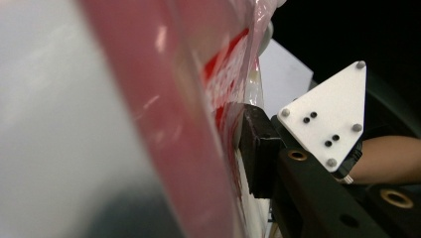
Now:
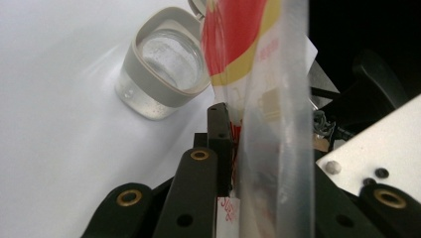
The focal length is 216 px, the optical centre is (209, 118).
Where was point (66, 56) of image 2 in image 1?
[110, 100]
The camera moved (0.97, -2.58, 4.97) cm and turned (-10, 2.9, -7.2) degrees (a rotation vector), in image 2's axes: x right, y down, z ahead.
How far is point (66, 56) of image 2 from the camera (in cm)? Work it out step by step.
Match in image 1: (110, 100)
Lens distortion: small
Corrected for the turn = (110, 100) rotated by (10, -2.9, 7.2) degrees = (98, 46)
Disparity in x = 98 − 66 = 32 px
Pixels from centre = 98 − 209 = -111 px
Depth = (focal length × move right − pixels from centre × move ahead) / disparity = (216 × 0.97 − (-111) × 4.97) / 32 = (209.52 − (-551.67)) / 32 = 761.19 / 32 = 23.8 cm
